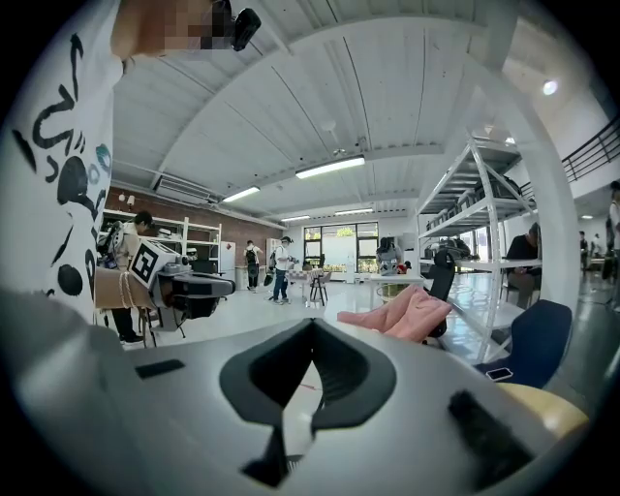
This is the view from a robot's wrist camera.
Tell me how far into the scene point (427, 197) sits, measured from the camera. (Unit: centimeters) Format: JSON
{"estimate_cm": 304.0}
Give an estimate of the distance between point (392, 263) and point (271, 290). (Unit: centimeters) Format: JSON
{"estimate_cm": 372.1}
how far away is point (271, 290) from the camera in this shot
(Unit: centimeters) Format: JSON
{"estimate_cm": 457.8}
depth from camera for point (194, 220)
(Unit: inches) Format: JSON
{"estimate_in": 139.6}
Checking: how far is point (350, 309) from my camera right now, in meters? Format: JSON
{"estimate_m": 2.948}
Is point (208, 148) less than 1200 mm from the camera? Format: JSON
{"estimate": false}
